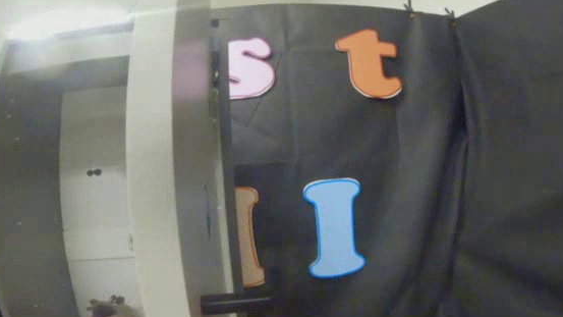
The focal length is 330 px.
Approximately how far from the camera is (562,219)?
586mm

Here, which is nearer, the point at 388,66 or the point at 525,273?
the point at 525,273

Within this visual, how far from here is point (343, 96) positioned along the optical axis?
93.3 centimetres

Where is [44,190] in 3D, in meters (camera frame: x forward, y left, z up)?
(0.551, 0.478, -0.045)

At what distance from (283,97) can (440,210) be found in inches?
23.09

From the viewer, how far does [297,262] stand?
2.808 feet

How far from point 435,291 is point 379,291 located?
19.7cm

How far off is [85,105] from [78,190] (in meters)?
0.226

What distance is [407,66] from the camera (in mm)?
951

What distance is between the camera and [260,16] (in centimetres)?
97.5

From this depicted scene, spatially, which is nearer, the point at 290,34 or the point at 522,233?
the point at 522,233

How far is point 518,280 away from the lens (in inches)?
26.18

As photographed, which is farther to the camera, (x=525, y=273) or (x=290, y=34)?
(x=290, y=34)

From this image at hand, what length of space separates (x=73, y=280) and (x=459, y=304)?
1.080 m

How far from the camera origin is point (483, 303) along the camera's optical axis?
2.459 ft

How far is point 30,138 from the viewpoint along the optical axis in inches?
19.55

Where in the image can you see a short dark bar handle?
[237,303]

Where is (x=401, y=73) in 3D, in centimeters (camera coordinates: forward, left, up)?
(95.0, -35.7, 31.0)
